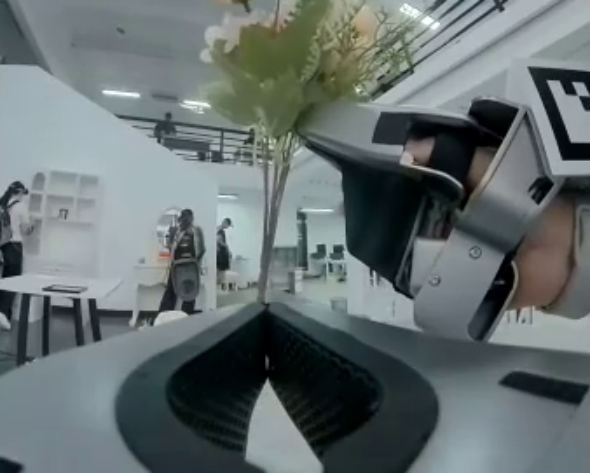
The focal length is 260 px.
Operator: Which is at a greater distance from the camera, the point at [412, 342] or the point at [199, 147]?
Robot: When the point at [412, 342] and the point at [199, 147] are compared by camera distance, the farther is the point at [199, 147].
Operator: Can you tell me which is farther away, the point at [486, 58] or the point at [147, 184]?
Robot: Comparing the point at [147, 184] and the point at [486, 58], the more distant object is the point at [147, 184].
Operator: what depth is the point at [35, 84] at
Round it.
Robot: Looking through the camera, the point at [35, 84] is about 2.1 meters away.
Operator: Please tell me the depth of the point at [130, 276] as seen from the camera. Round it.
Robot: The distance from the camera to the point at [130, 276] is 2.9 meters.
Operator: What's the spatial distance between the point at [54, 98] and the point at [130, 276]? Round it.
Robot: The distance of the point at [54, 98] from the point at [130, 276] is about 2.6 meters.
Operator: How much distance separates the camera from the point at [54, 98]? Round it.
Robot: In camera coordinates, the point at [54, 98] has a depth of 2.3 meters.
